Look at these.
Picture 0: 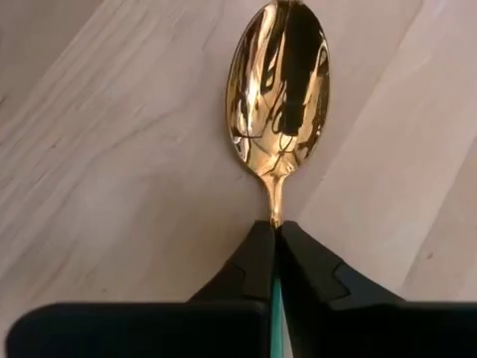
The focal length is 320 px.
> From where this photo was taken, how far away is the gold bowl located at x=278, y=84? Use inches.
3.4
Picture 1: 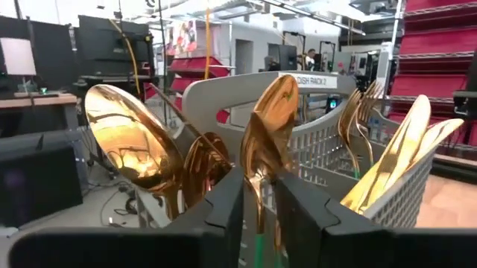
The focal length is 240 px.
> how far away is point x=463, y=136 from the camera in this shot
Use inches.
74.2
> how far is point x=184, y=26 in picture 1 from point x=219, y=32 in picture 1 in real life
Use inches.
20.4
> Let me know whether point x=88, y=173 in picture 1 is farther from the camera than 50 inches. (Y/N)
Y
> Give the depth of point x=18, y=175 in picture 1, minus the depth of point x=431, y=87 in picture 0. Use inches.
59.9
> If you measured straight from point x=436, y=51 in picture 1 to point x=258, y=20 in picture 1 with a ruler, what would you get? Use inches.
140.5
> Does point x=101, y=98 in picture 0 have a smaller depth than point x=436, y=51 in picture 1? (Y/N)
Y
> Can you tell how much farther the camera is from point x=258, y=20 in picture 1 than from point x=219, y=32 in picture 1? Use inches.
51.4
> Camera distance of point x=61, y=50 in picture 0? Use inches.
3.4
